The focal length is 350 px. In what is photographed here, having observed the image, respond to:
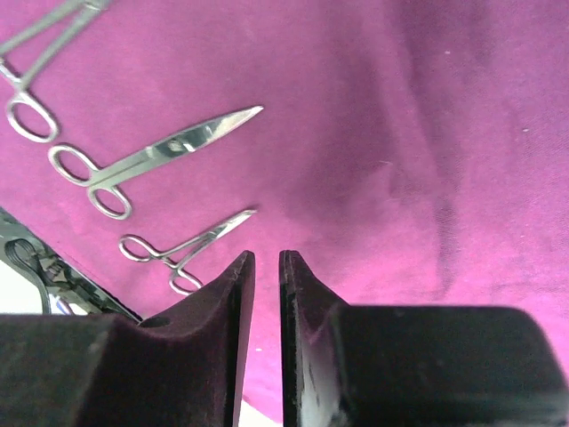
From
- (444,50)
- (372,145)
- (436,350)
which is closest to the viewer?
(436,350)

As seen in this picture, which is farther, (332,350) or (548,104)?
(548,104)

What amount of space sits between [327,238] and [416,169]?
58mm

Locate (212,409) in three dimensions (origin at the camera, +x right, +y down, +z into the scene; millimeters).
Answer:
(-15, 40, 71)

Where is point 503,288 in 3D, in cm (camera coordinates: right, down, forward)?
(9.9, 3.2, 15.6)

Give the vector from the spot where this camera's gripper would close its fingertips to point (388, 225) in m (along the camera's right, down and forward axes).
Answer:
(0.052, -0.013, 0.001)

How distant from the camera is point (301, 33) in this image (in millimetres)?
107

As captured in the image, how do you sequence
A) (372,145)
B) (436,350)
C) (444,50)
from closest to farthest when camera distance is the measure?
(436,350), (444,50), (372,145)

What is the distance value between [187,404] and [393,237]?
0.393 ft

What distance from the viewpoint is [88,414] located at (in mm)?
28

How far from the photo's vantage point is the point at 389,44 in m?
0.10

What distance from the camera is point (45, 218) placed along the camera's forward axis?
0.24 metres

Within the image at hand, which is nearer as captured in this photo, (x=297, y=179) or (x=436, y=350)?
(x=436, y=350)

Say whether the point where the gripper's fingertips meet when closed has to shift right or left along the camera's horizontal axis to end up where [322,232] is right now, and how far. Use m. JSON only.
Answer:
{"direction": "right", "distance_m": 0.026}

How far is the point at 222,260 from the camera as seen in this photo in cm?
21.3

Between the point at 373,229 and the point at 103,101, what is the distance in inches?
5.18

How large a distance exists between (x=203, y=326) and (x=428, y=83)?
93mm

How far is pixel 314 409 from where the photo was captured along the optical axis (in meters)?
0.06

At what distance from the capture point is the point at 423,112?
111 mm

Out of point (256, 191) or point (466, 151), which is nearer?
point (466, 151)

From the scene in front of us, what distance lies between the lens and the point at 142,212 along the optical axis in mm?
202

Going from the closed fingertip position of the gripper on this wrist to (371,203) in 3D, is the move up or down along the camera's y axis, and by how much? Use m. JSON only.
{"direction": "up", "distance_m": 0.022}

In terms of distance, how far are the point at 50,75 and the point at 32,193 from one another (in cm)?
10.7

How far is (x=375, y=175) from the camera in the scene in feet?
0.44

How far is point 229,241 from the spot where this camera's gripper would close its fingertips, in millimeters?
52

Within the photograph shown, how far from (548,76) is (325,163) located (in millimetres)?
73

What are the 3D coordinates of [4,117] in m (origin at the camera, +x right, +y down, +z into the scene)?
(-0.146, -0.051, 0.180)
